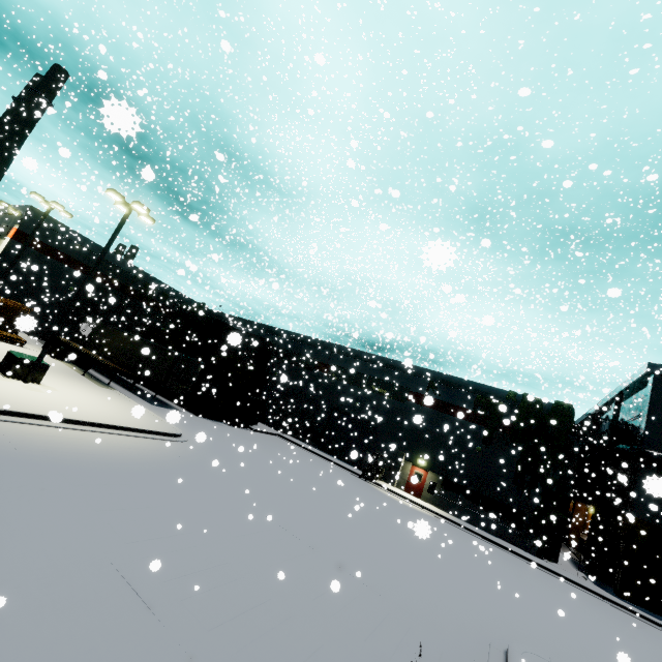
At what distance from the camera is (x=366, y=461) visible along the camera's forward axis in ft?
101

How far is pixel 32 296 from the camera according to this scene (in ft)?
104

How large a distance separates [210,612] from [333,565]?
494 centimetres

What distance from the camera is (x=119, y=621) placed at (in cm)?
523

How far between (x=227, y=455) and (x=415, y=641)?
41.3 ft

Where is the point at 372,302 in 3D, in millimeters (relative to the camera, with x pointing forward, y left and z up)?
(4207, -532, 362)

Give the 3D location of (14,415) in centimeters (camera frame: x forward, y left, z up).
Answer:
(1134, 1083, -289)

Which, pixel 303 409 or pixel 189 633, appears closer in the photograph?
pixel 189 633

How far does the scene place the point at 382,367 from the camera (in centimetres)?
3350

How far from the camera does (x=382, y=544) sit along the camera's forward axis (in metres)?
13.7

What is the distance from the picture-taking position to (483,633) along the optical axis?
9.62 metres

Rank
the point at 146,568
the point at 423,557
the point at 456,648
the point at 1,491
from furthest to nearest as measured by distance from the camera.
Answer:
the point at 423,557, the point at 456,648, the point at 1,491, the point at 146,568

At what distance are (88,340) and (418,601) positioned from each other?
108 feet

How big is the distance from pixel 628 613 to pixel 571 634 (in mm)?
11109

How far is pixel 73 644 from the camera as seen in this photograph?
457 centimetres

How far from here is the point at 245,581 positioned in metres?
7.53

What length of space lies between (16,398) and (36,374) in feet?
12.2

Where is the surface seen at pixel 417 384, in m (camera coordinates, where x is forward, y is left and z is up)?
(31.16, -8.13, -5.01)

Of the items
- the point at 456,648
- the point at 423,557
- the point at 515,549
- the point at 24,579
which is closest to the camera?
the point at 24,579

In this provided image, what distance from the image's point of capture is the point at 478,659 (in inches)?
323

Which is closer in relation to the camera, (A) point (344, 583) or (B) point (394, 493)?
(A) point (344, 583)

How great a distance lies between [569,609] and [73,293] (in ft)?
149

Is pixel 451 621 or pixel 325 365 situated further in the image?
pixel 325 365
